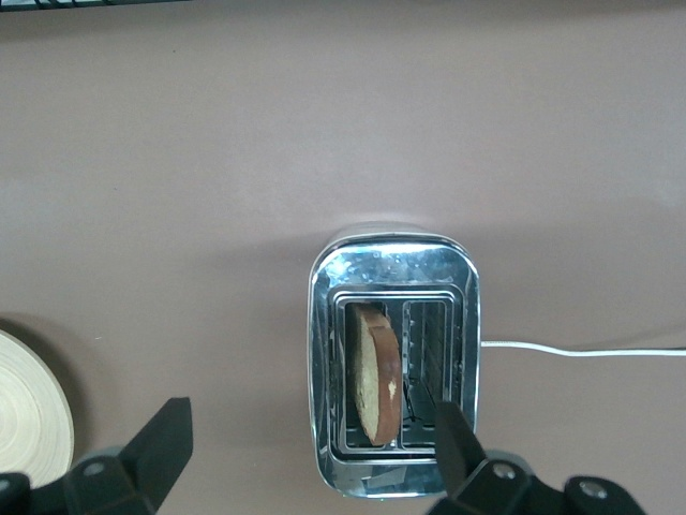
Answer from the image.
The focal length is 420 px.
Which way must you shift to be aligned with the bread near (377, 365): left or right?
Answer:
right
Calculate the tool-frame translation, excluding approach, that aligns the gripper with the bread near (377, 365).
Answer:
right: 0.038 m, down: 0.042 m
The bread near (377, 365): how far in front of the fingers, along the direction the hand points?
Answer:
0.159 m
